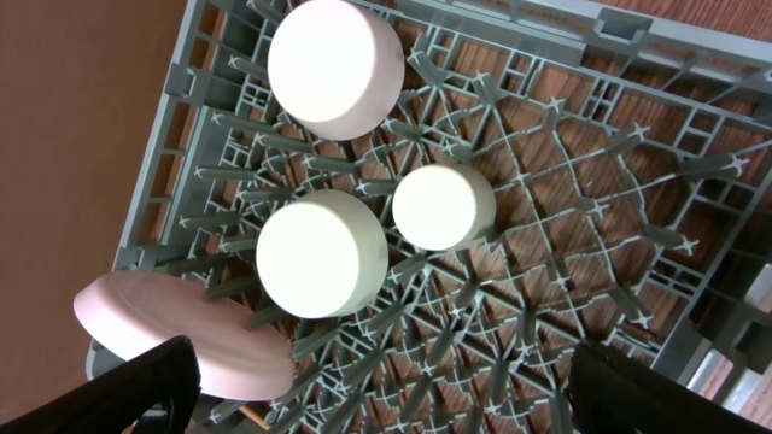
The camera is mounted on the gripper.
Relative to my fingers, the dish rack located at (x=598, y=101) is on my right.
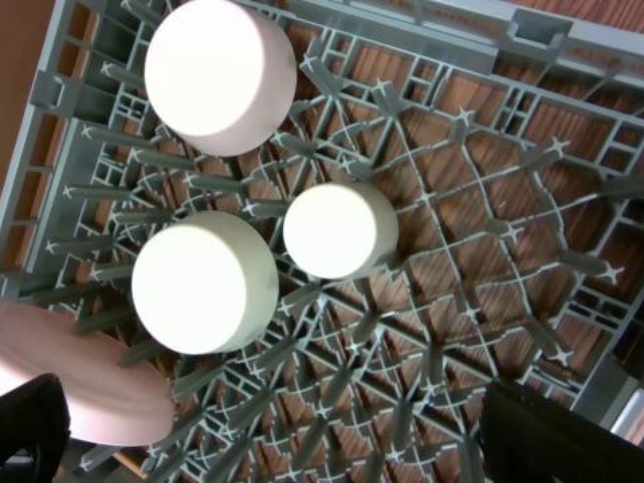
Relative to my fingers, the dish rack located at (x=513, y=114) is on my right.
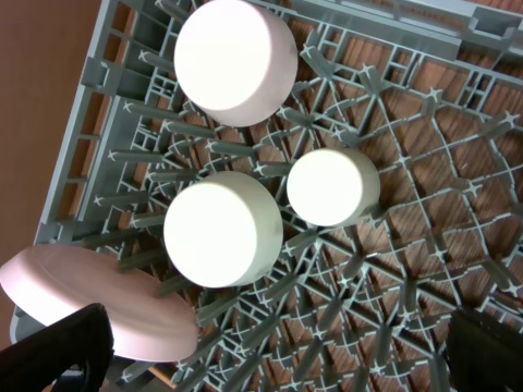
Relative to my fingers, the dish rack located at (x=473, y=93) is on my right.
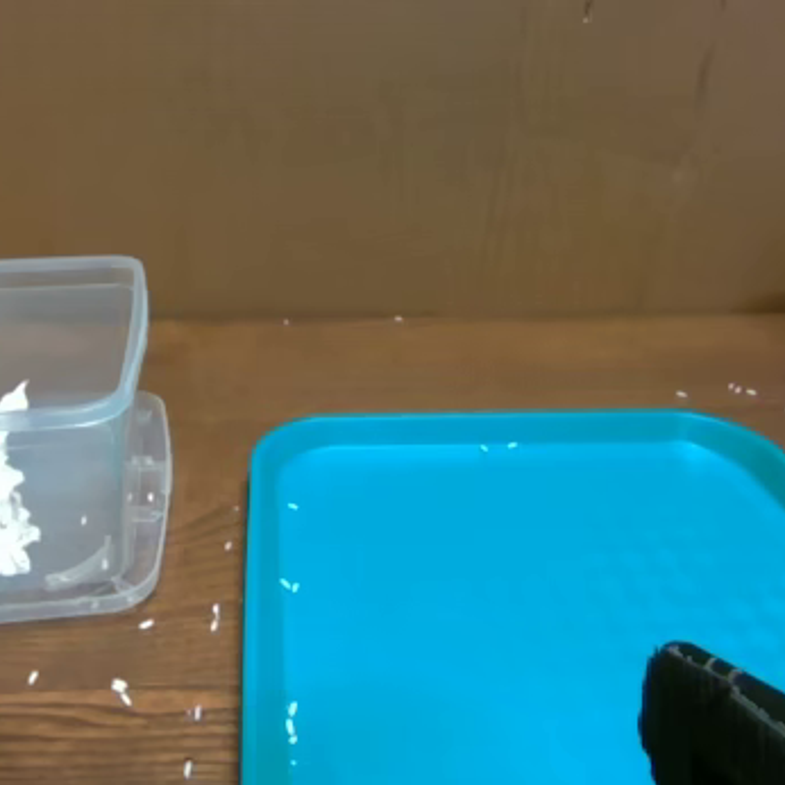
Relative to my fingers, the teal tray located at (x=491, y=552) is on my right.
